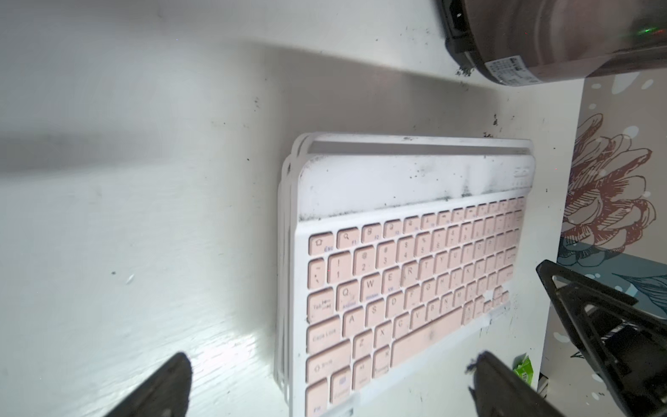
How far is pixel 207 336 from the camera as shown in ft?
0.566

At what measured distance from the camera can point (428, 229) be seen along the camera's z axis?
19.6 centimetres

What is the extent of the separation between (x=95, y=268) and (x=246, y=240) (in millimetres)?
72

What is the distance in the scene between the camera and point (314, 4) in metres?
0.173

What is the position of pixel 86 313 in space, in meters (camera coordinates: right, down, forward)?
(-0.118, 0.047, 0.136)

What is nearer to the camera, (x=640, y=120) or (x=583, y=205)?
(x=640, y=120)

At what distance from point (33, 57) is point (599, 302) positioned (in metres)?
0.348

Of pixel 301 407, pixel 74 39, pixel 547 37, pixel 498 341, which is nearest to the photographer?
pixel 74 39

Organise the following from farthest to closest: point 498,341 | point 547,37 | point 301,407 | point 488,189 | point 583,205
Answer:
1. point 583,205
2. point 498,341
3. point 488,189
4. point 547,37
5. point 301,407

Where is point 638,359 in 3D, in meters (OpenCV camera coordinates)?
(0.210, 0.097, 0.200)

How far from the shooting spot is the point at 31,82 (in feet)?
0.359

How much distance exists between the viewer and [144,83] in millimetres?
131

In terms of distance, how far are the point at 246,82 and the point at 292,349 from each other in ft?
0.452

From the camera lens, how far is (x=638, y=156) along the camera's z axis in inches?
18.23

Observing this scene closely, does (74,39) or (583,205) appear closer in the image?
(74,39)

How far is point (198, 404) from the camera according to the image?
177 millimetres

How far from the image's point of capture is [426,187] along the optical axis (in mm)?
188

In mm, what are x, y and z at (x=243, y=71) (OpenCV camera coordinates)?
(-50, -71, 156)

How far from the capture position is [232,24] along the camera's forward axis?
0.484 feet

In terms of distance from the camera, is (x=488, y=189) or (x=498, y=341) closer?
(x=488, y=189)

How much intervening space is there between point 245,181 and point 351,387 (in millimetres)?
135

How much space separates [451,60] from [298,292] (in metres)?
0.239

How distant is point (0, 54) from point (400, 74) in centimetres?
22.1
